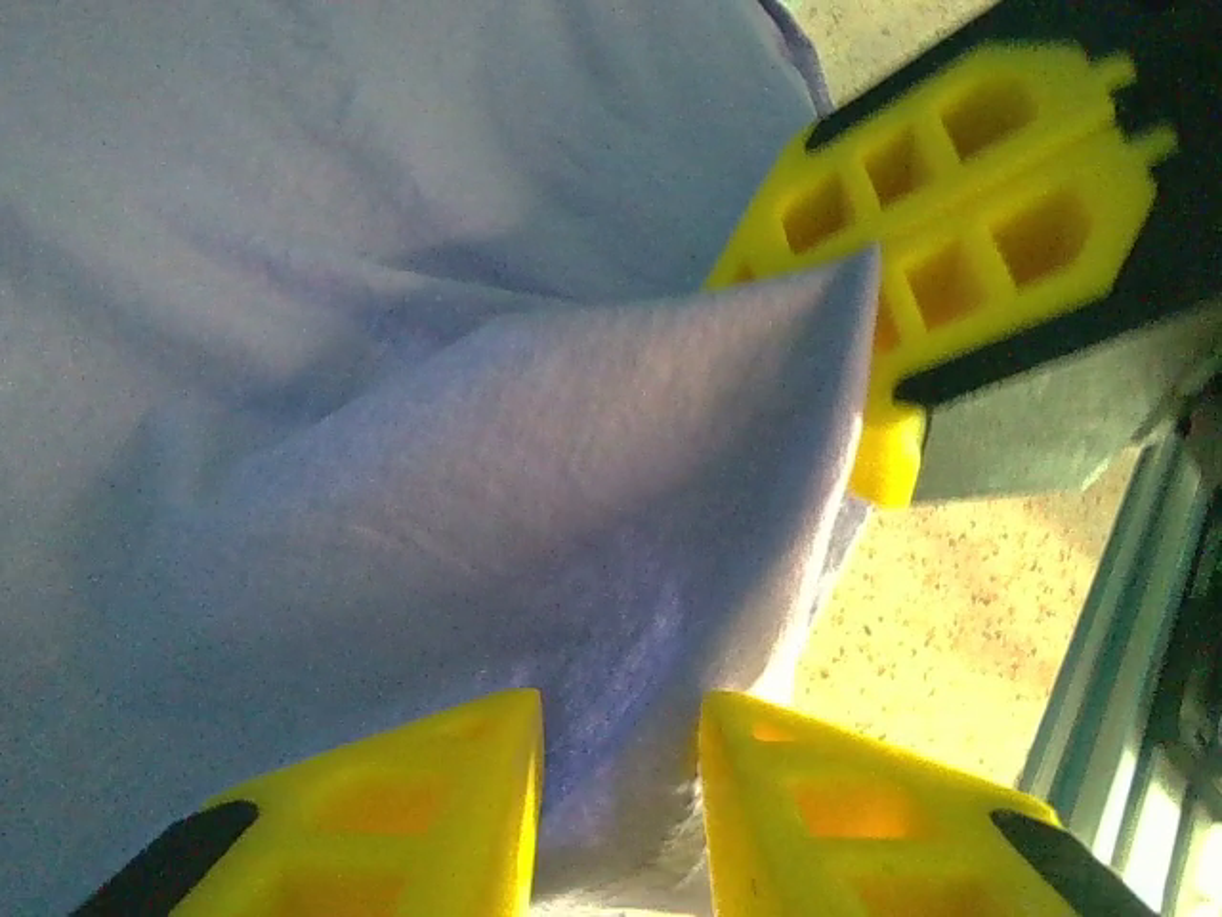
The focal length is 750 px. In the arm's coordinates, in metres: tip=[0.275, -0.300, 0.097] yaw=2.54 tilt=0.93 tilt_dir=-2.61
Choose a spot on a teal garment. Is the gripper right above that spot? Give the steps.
Teal garment: at (455, 281)
Spot straight below the gripper: (611, 730)
Gap right in the image ~ -0.006 m
Gap up in the image ~ 0.108 m
Image right, in the arm's axes = (cos(yaw), sin(yaw)) = (cos(2.54), sin(2.54)) = (-0.824, 0.566)
Image up, in the arm's axes = (-sin(yaw), cos(yaw)) = (-0.566, -0.824)
Move = gap right * image right + gap up * image up = -0.006 * (-0.824, 0.566) + 0.108 * (-0.566, -0.824) = (-0.056, -0.092) m
New position = tip + move = (0.275, -0.300) + (-0.056, -0.092) = (0.219, -0.392) m
Distance to move = sqrt((-0.056)**2 + (-0.092)**2) = 0.108 m
Lined up (within 0.02 m)? 0.108 >= 0.02, so no
